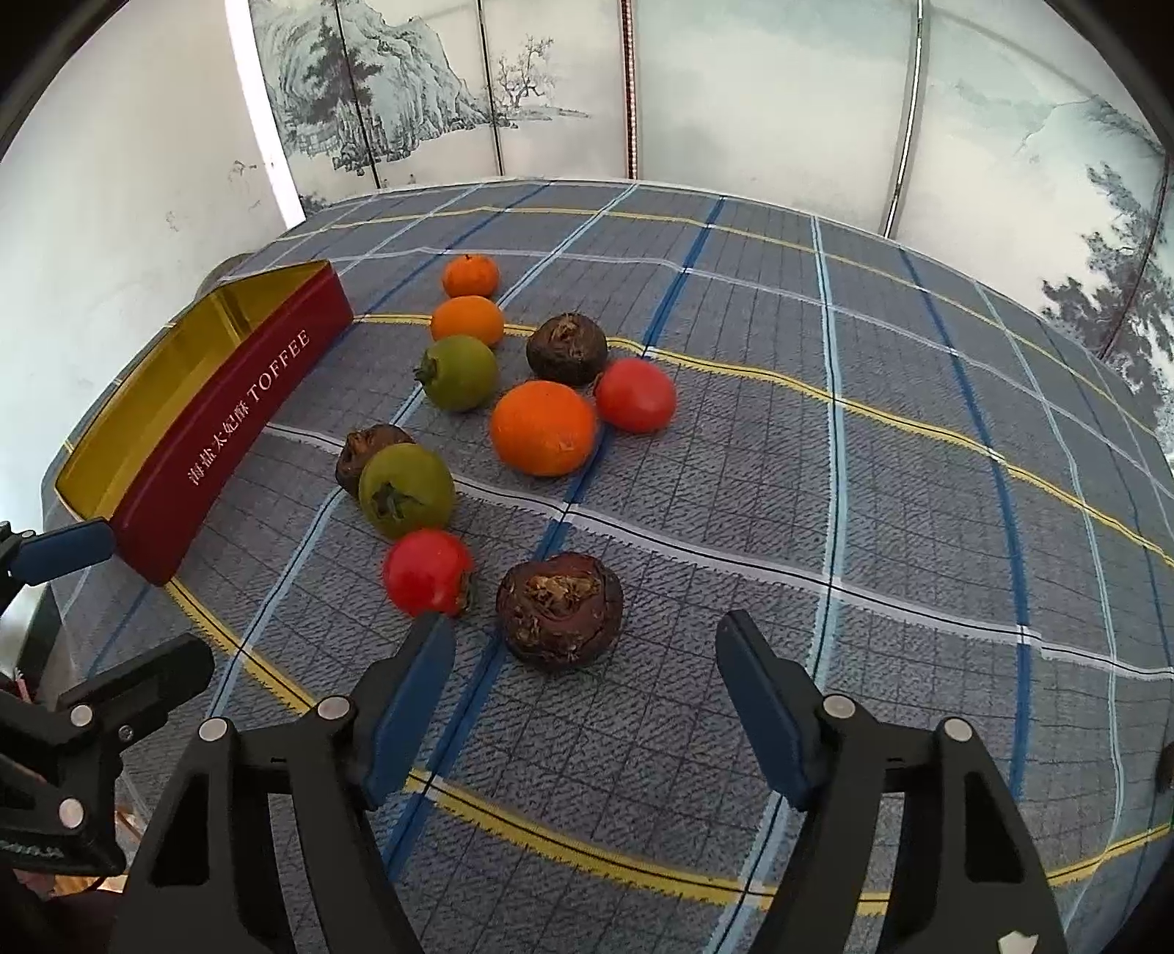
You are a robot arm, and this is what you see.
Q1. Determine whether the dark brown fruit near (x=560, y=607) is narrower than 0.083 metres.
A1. yes

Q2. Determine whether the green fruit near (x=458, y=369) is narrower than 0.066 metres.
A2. yes

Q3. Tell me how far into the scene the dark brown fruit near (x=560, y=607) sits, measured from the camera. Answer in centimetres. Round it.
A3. Looks like 13 centimetres.

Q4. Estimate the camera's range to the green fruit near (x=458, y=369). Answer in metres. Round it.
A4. The depth is 0.19 metres.

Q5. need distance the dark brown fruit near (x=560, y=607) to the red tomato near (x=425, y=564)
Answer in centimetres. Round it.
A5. They're about 4 centimetres apart.

